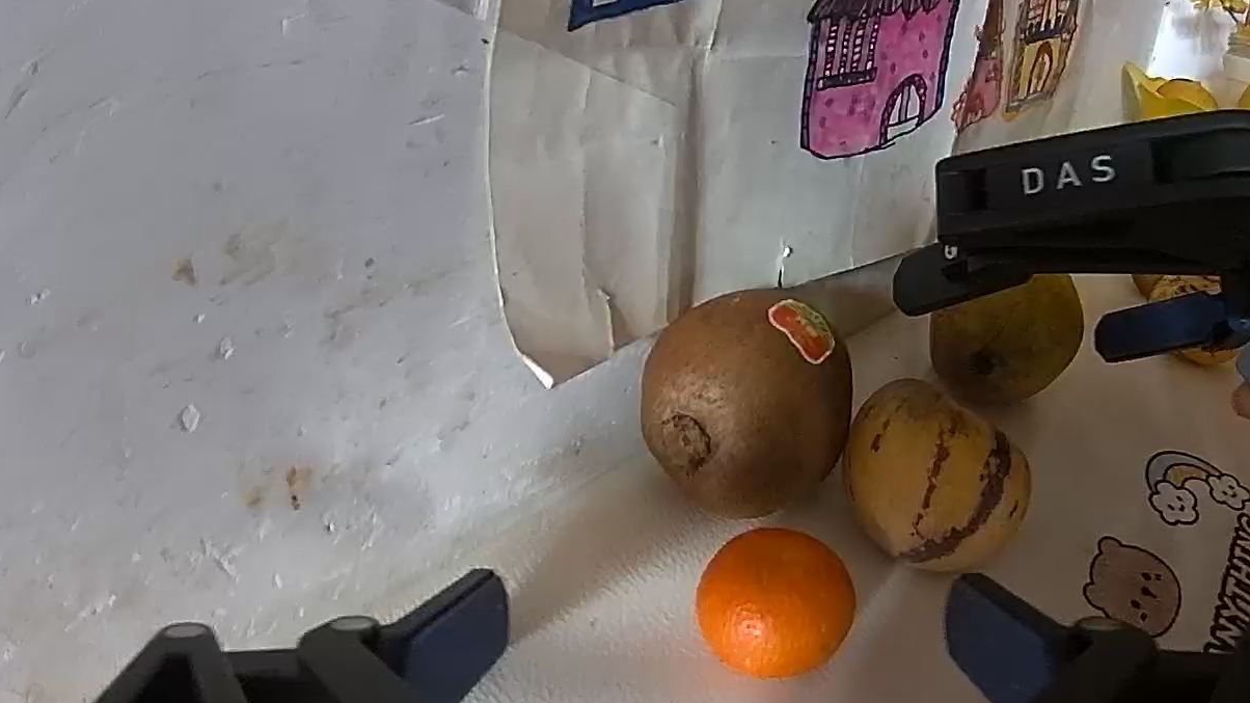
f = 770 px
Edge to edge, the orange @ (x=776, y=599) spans 0.035 meters.
